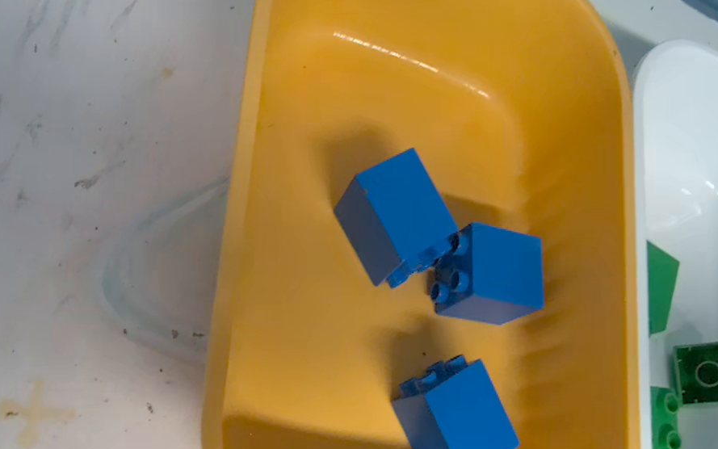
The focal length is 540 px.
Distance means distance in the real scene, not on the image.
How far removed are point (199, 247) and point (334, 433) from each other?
0.305 ft

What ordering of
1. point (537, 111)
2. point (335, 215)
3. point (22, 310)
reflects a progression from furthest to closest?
point (537, 111), point (335, 215), point (22, 310)

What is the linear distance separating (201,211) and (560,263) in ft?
0.543

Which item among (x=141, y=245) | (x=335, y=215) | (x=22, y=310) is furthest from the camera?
(x=335, y=215)

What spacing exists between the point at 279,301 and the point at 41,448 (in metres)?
0.103

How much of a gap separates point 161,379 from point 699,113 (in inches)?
12.16

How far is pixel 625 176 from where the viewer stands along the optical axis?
243 millimetres

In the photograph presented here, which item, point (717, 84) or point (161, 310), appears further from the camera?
point (717, 84)

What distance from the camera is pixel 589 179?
0.850 ft

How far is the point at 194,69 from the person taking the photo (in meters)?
0.263

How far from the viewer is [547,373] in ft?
0.804

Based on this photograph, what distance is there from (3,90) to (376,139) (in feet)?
0.509

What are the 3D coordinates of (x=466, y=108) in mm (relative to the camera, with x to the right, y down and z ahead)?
(56, -53, 307)

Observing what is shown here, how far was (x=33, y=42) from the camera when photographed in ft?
0.795

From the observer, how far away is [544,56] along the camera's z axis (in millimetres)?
286

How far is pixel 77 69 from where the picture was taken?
24.5cm

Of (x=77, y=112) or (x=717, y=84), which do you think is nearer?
(x=77, y=112)

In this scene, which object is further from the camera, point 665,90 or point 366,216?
point 665,90

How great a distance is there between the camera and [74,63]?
0.245 metres

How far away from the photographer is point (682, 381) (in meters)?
0.290

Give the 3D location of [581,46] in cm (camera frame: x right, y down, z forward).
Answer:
(10.2, -7.2, 27.3)

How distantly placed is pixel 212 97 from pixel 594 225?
0.585 ft

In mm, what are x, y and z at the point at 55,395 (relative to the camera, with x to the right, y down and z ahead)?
(-112, 59, 194)
